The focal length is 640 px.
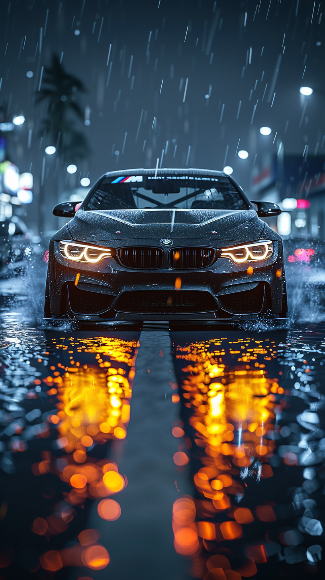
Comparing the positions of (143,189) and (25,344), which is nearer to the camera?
(25,344)

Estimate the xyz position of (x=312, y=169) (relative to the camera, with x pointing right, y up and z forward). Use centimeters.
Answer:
(1513, 1215, 6500)

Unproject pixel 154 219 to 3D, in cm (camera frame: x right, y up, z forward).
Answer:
(-7, 61, 555)

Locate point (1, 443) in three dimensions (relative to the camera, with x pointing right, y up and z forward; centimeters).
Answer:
(-67, -64, 270)

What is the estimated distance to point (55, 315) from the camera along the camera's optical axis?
18.0ft

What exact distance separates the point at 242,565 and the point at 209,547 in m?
0.12

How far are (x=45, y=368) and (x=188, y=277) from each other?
1.50 metres

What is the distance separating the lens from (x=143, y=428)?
112 inches

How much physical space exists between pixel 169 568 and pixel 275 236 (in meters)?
4.12

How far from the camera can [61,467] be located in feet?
7.93

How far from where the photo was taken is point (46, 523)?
6.37 feet

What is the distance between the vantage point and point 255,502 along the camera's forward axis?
2.10 meters

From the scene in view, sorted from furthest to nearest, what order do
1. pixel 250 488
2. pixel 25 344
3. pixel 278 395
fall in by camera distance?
1. pixel 25 344
2. pixel 278 395
3. pixel 250 488

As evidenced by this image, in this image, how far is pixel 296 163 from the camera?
69.1m

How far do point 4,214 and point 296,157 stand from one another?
31.6 metres

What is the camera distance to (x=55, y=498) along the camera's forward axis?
214 cm

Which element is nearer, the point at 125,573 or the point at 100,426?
the point at 125,573

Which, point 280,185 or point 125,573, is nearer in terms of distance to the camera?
point 125,573

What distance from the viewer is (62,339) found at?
211 inches

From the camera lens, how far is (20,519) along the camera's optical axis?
77.9 inches

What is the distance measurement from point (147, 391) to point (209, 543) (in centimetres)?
172

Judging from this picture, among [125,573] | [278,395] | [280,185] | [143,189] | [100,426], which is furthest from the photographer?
[280,185]

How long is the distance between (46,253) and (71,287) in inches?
246
